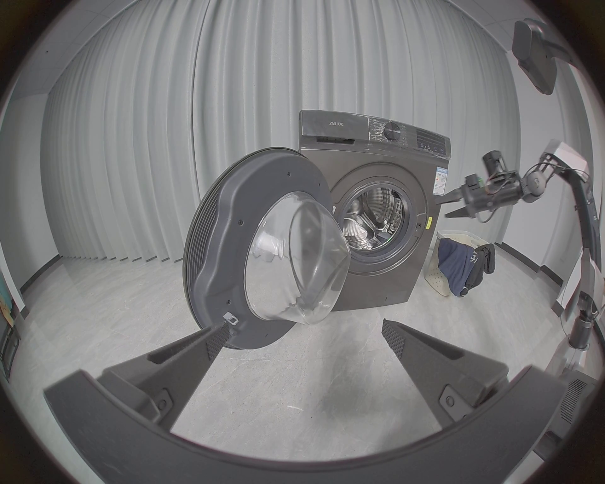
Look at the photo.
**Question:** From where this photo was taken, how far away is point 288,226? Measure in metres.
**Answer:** 0.25

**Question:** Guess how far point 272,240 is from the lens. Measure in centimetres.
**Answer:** 25

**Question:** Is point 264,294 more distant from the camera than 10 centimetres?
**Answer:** Yep

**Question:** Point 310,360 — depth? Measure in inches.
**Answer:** 22

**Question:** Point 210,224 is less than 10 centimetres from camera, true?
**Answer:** Nope

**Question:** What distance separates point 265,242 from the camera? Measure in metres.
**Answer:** 0.25

